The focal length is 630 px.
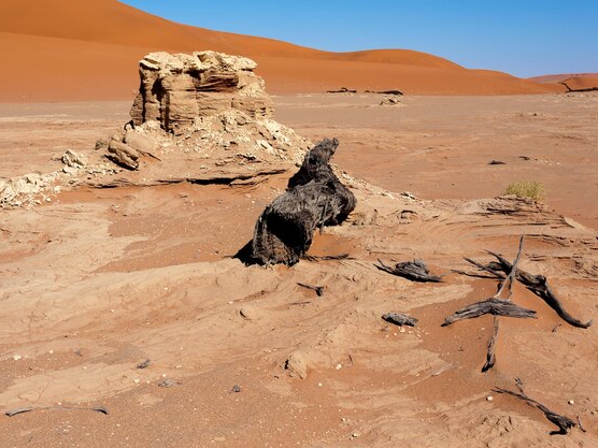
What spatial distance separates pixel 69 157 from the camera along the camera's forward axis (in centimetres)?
904

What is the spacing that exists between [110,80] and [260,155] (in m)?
28.5

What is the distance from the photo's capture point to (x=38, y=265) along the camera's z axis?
6813mm

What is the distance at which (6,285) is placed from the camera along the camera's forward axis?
6.34m

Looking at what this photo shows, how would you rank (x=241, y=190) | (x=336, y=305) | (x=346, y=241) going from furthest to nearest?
(x=241, y=190) > (x=346, y=241) > (x=336, y=305)

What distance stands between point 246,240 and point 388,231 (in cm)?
159

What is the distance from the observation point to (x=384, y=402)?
4137 millimetres

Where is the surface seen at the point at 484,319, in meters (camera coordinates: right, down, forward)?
(1.45, 0.75, 4.92)

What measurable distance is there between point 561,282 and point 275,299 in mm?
2535

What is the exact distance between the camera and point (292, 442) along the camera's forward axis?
374 centimetres

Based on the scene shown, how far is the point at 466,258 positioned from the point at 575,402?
2127 mm

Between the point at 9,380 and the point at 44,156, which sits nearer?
the point at 9,380

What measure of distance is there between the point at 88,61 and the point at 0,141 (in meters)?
24.3

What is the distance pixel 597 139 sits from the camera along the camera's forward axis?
1675cm

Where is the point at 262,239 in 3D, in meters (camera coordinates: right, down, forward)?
(-0.35, 0.15, 6.20)

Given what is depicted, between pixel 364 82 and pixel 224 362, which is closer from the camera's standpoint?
pixel 224 362

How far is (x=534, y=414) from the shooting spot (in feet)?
12.7

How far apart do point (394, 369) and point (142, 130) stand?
6027mm

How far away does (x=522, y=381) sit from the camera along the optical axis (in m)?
4.22

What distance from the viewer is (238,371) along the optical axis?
14.9ft

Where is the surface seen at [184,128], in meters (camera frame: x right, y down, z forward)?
(-1.64, -1.37, 9.13)

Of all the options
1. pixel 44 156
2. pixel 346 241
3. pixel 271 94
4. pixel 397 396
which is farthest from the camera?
pixel 271 94
